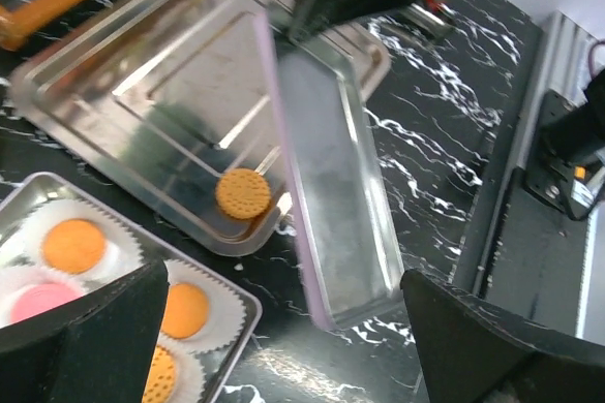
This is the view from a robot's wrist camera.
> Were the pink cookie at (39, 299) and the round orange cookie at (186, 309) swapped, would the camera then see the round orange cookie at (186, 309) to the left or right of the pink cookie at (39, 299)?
Left
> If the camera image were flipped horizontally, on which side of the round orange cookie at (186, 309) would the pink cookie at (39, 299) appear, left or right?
Right
